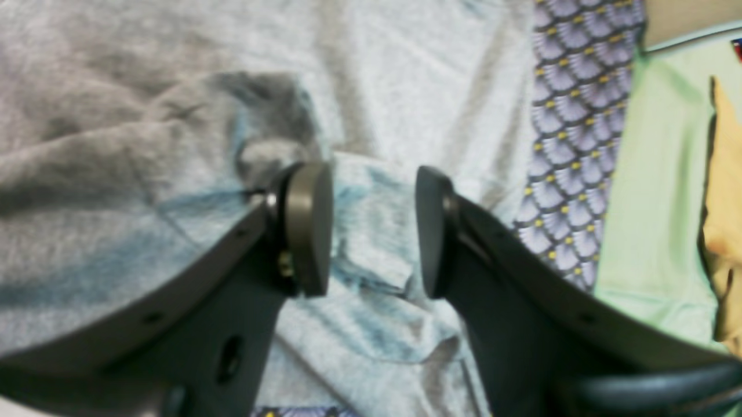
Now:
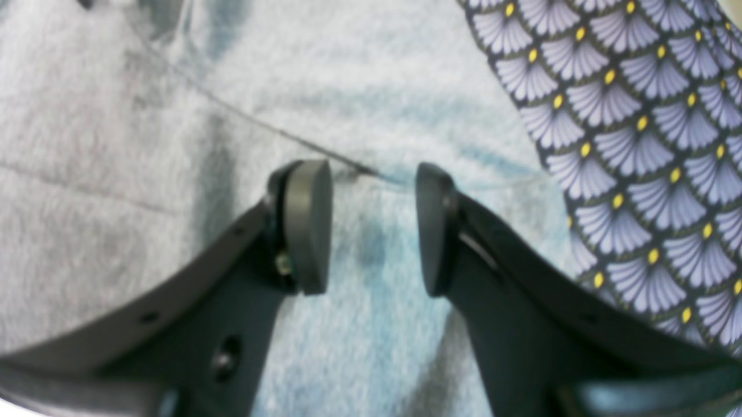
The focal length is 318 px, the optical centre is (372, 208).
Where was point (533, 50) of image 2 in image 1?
out of view
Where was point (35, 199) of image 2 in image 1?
out of view
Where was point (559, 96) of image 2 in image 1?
out of view
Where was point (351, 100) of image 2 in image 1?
out of view
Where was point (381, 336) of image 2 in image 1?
[441, 81]
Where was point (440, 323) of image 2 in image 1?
[470, 79]
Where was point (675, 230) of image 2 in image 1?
[575, 51]
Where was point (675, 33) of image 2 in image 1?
out of view
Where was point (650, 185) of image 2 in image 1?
[567, 24]
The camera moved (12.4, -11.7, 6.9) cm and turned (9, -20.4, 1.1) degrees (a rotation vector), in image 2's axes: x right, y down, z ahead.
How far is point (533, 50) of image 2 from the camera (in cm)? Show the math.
Match in image 1: out of view, so can't triangulate
Depth by eye ≈ 16.8 cm
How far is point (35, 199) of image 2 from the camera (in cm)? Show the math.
Match in image 1: out of view, so can't triangulate
Depth by eye ≈ 14.0 cm
